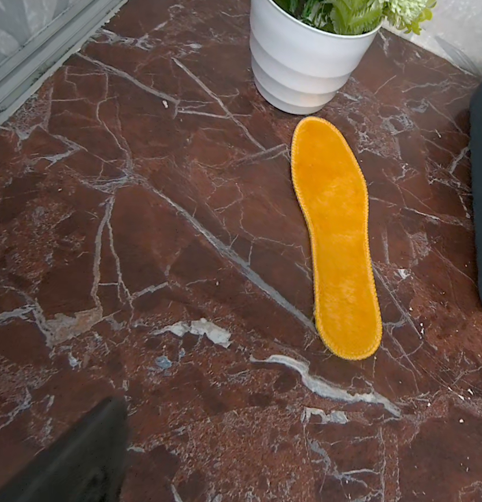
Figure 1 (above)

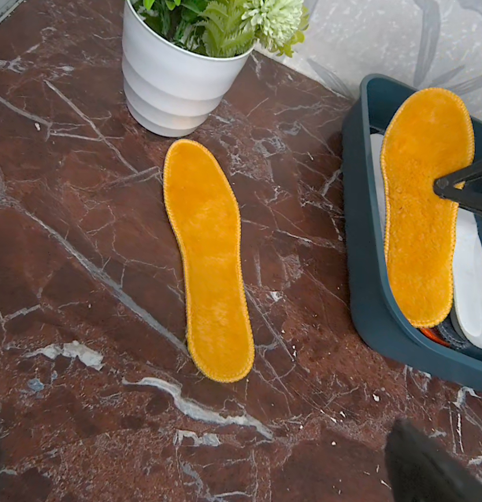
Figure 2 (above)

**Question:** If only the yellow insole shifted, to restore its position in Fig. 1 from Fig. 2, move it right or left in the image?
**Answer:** right

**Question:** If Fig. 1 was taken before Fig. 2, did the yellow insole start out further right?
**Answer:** yes

